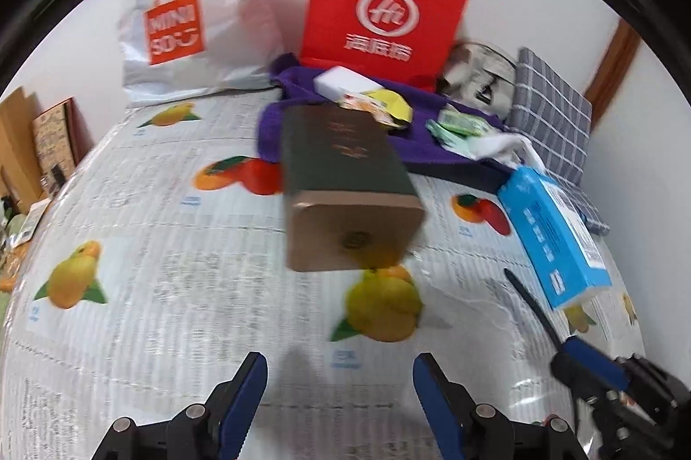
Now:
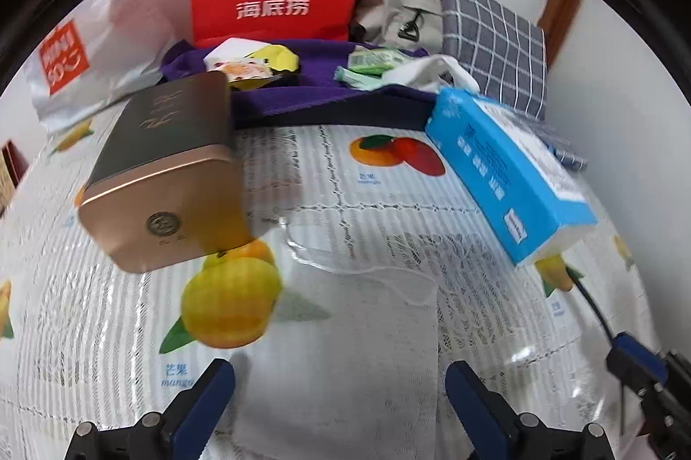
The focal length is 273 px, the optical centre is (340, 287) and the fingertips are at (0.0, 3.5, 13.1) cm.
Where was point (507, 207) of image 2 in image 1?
[553, 268]
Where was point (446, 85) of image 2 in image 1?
[518, 160]
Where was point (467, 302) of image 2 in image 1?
[525, 331]
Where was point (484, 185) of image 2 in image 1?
[539, 249]
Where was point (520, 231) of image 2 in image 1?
[561, 286]
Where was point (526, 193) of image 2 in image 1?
[569, 260]
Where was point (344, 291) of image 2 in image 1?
[458, 313]
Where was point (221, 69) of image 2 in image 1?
[355, 105]
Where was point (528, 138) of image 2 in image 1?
[573, 215]
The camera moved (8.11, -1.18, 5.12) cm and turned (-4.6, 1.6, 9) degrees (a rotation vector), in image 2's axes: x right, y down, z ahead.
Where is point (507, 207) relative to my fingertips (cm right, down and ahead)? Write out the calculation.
Same point in image 1: (553, 268)
Lens distortion: too large to triangulate
Depth by eye ≈ 16.0 cm
Right of the camera ≈ 11.7 cm
Down from the camera ≈ -5.6 cm
From the fingertips = (right, down, depth) − fingertips = (11.7, -5.6, 16.0) − (0.0, 3.5, 13.1) = (11.7, -9.1, 2.9) cm
Between the fingers? no
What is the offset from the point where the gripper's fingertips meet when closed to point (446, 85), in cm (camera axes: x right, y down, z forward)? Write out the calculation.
Same point in image 1: (518, 160)
Lens distortion: too large to triangulate
Depth by eye ≈ 19.9 cm
Right of the camera ≈ 10.5 cm
Down from the camera ≈ -20.0 cm
From the fingertips = (right, down, depth) − fingertips = (10.5, -20.0, 19.9) − (0.0, 3.5, 13.1) = (10.5, -23.5, 6.8) cm
Between the fingers? no
